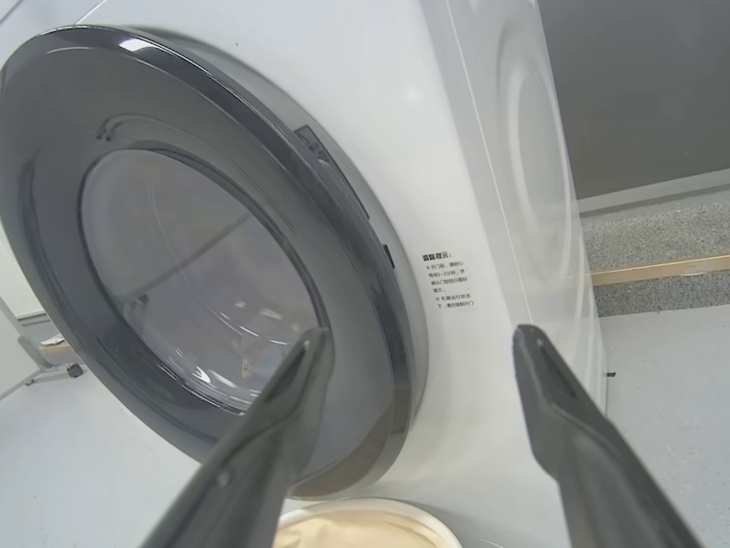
Prompt: Work out how far the surface at [575, 87] is from the surface at [635, 224]. Give it in mm.
Response: 359

Prompt: Can you tell how far the surface at [596, 254] is from the camera, in mm?
Response: 959

Prompt: What's the camera depth reading for the surface at [575, 87], in mm?
Response: 1032

Prompt: Which lies at a shorter distance from the camera: the surface at [290, 176] or the surface at [635, 224]?
Response: surface at [290, 176]

